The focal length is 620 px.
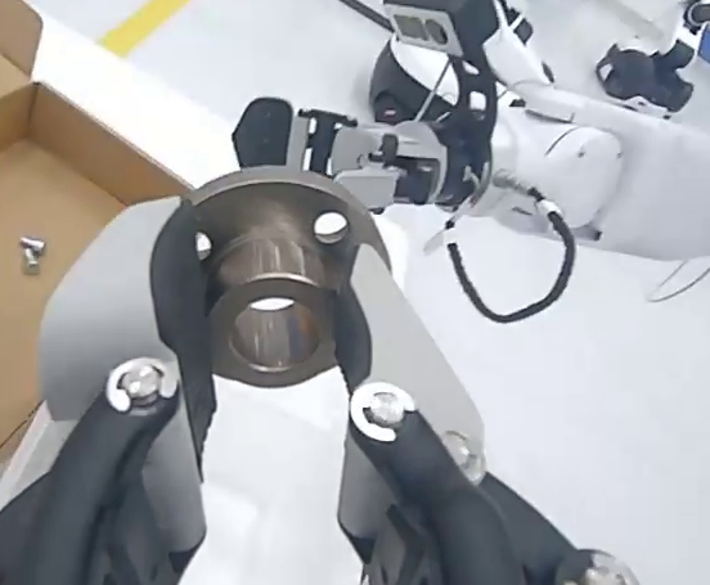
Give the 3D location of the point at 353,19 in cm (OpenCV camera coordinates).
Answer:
(-0.3, -127.7, 285.4)

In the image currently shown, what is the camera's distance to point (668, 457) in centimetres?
199.1

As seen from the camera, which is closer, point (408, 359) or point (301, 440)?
point (408, 359)

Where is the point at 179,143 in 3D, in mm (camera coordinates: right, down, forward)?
(-201, -174, 688)

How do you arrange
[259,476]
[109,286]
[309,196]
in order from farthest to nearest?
1. [259,476]
2. [309,196]
3. [109,286]

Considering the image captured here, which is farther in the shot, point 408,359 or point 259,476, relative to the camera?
point 259,476

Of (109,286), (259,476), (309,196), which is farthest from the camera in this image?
(259,476)

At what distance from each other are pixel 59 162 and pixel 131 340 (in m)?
0.541

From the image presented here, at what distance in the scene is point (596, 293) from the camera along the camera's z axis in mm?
2384

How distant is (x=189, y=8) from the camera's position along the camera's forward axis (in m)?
2.138

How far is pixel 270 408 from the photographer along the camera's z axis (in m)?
0.544

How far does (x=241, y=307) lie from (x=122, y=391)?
1.84 inches

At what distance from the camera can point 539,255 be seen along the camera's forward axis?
2.318 meters

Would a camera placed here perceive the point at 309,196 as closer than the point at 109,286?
No

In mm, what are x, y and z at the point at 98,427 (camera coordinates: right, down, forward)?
(-36, 19, 84)

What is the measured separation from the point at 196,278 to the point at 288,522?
1.321ft

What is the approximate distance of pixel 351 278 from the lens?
123 millimetres

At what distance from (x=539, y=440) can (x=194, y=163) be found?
135.7 centimetres

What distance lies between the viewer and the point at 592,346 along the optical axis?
2152mm

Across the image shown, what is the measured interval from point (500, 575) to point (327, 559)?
1.479 feet

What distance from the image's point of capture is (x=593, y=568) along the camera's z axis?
83mm

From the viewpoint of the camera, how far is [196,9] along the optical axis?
216.7cm

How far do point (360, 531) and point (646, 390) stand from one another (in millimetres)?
2271
